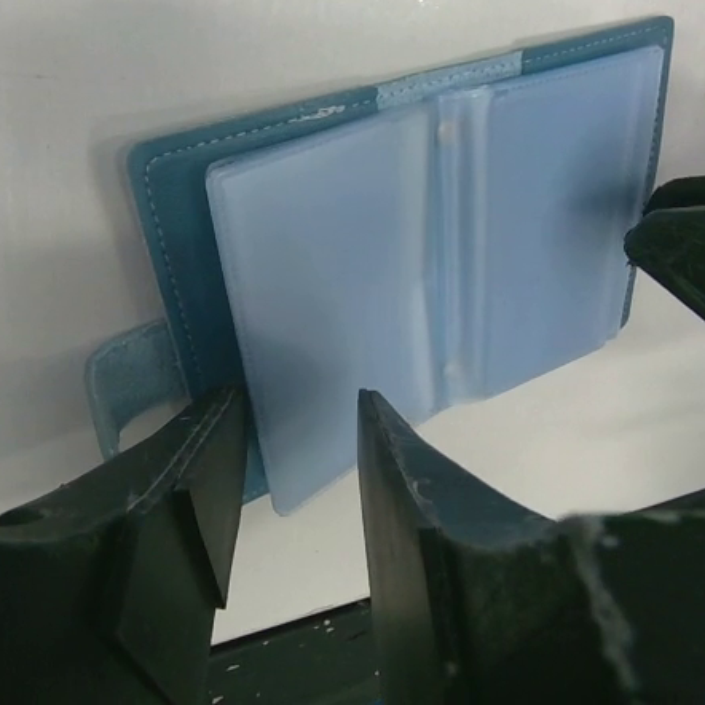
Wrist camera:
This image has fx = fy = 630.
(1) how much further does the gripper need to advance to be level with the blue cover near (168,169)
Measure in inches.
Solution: Roughly 0.8 in
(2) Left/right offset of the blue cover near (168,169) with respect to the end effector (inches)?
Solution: 1.0 in to the left
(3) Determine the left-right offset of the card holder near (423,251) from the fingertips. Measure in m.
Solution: 0.031 m to the right
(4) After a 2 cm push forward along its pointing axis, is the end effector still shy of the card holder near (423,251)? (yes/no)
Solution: Yes
